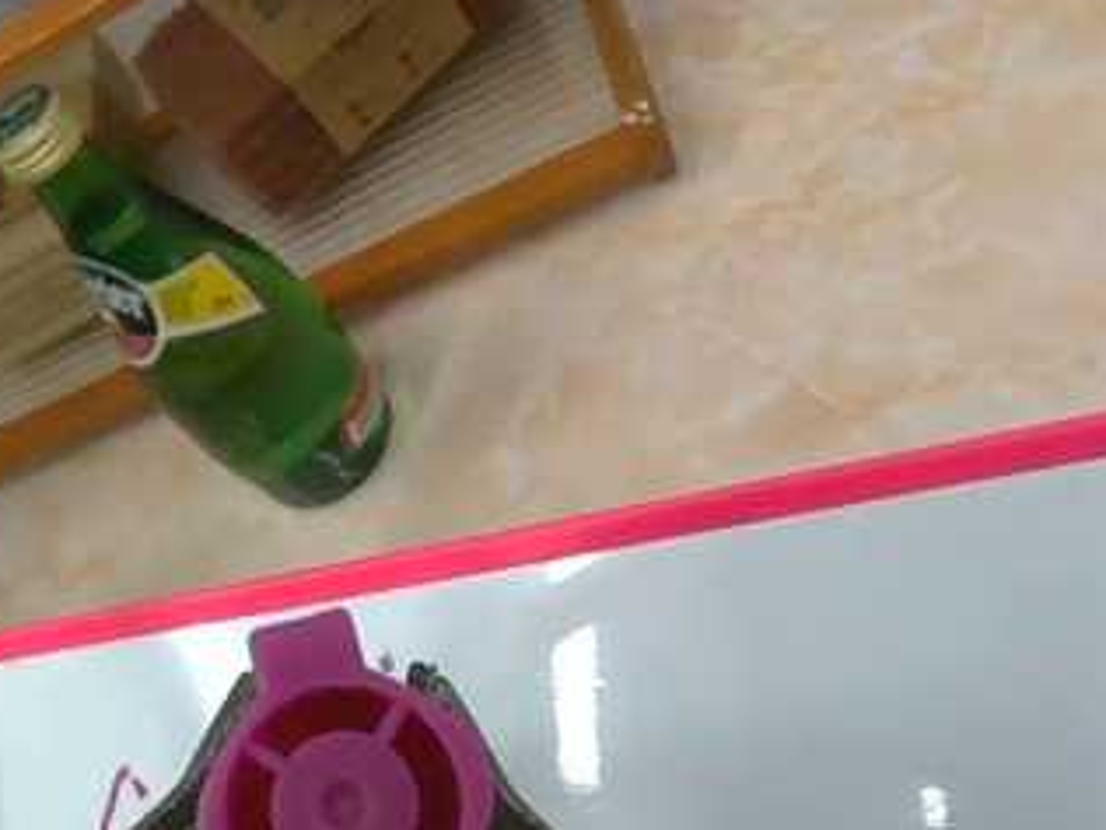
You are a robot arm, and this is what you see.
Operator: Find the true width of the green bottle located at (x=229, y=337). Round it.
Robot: 6 cm
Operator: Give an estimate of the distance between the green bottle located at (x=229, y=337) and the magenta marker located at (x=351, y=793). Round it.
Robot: 39 cm
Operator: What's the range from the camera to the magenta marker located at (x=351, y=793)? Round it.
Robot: 8 cm
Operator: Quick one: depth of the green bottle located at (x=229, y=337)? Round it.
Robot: 46 cm
